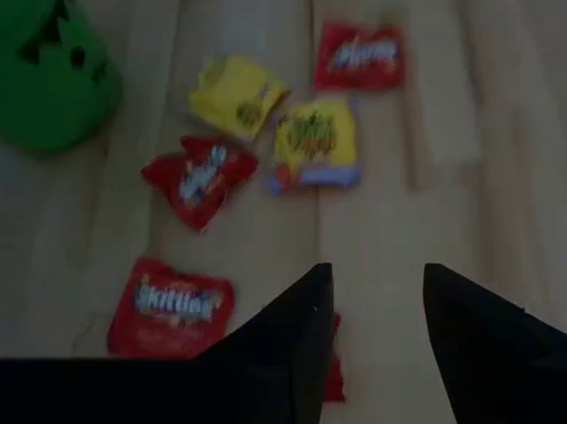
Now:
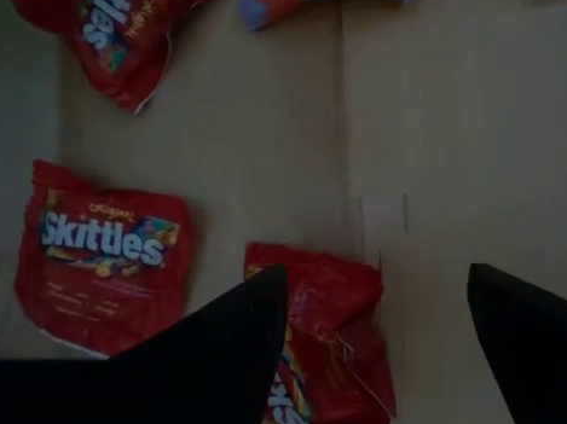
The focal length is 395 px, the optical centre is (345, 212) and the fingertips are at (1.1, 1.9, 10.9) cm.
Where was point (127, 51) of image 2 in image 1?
[201, 200]
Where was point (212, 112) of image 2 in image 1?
[245, 236]
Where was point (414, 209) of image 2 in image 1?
[356, 293]
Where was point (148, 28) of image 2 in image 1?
[216, 190]
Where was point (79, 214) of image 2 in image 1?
[163, 287]
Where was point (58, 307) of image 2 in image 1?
[142, 345]
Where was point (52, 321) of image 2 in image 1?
[135, 354]
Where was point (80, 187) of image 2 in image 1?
[165, 272]
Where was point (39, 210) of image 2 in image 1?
[135, 285]
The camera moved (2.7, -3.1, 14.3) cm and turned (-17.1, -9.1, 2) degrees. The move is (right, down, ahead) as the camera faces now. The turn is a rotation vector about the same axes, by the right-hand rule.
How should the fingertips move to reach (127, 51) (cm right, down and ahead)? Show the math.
Same point in image 1: (201, 200)
Lens distortion: small
With the camera's turn undone = (201, 200) rotated by (17.1, 9.1, -2) degrees = (261, 85)
Disparity in x = 261 - 127 = 134 px
Pixels from centre = 261 - 345 = -84 px
Depth = (focal length * move right - pixels from centre * move ahead) / disparity = (395 * 2.7 - (-84) * 14.3) / 134 = (1066.5 - (-1201.2)) / 134 = 2267.7 / 134 = 16.9 cm
Right of the camera = (x - centre x) * depth / focal length = (127 - 345) * 16.9 / 395 = -9.3 cm
Down from the camera = (y - centre y) * depth / focal length = (51 - 212) * 16.9 / 395 = -6.9 cm
From the fingertips = (right, down, depth) - fingertips = (-9.3, -6.9, 16.9) - (1.1, 1.9, 10.9) = (-10.4, -8.8, 6.0) cm
Between the fingers? no
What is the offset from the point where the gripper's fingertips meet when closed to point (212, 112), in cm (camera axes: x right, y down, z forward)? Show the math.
Same point in image 1: (245, 236)
Lens distortion: small
With the camera's turn undone = (245, 236) rotated by (17.1, 9.1, -2) degrees = (307, 119)
Disparity in x = 307 - 212 = 95 px
Pixels from centre = 307 - 345 = -38 px
Depth = (focal length * move right - pixels from centre * move ahead) / disparity = (395 * 2.7 - (-38) * 14.3) / 95 = (1066.5 - (-543.4)) / 95 = 1609.9 / 95 = 16.9 cm
Right of the camera = (x - centre x) * depth / focal length = (212 - 345) * 16.9 / 395 = -5.7 cm
Down from the camera = (y - centre y) * depth / focal length = (112 - 212) * 16.9 / 395 = -4.3 cm
From the fingertips = (right, down, depth) - fingertips = (-5.7, -4.3, 16.9) - (1.1, 1.9, 10.9) = (-6.8, -6.2, 6.0) cm
Between the fingers? no
